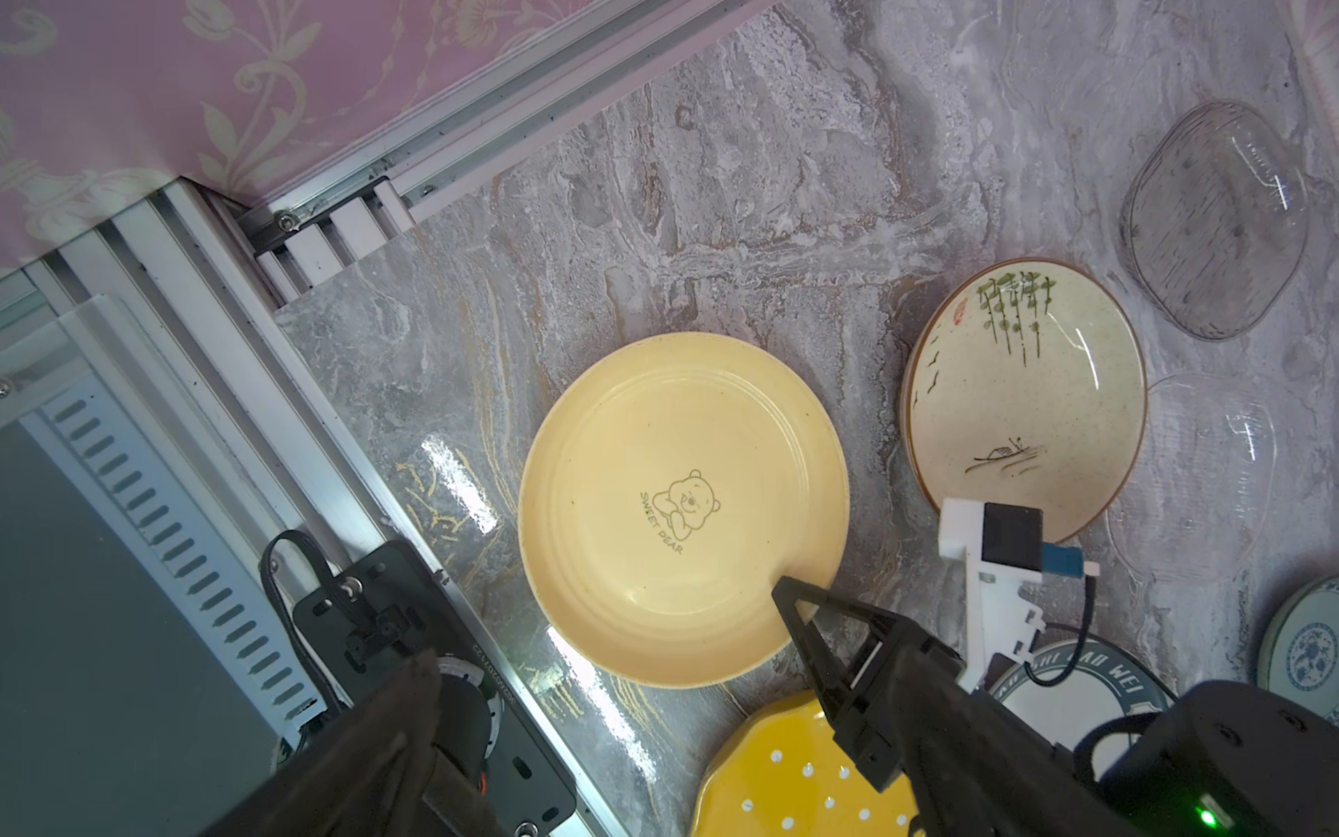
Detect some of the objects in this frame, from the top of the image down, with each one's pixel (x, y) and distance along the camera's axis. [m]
1. beige oval plate: [1026, 387]; 0.330 m
2. clear glass plate: [1193, 503]; 0.366 m
3. white plate: [1105, 685]; 0.359 m

